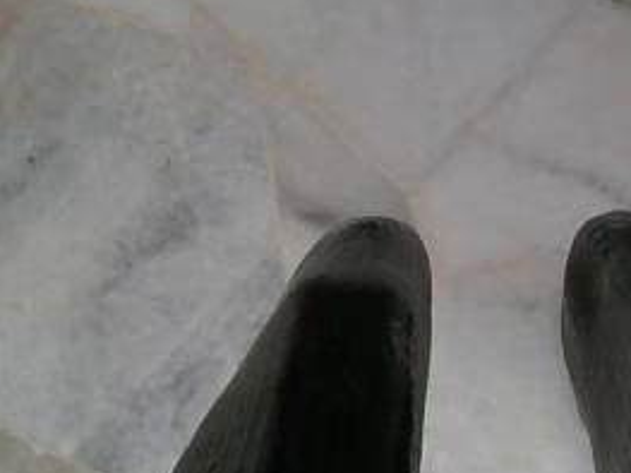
Quick sanity check: point (214, 142) more than 0.47 meters out from the camera?
Yes.
How much distance separates the camera from point (526, 219)? A rough figure will do.
Maybe 0.64 meters.
I need to know: is point (581, 342) nearer the camera than point (490, 118) is?
Yes.
What is the Euclidean distance between point (214, 142) and point (533, 27)? A rough figure will do.
roughly 0.24 meters
What distance separates point (3, 282) from the camera? A rough figure will do.
The depth is 0.76 meters.
What's the distance to point (339, 195) from the camera position? A rough figure will do.
I'd estimate 0.68 meters.
Point (533, 27): more than 1 meter from the lens or not?
No.
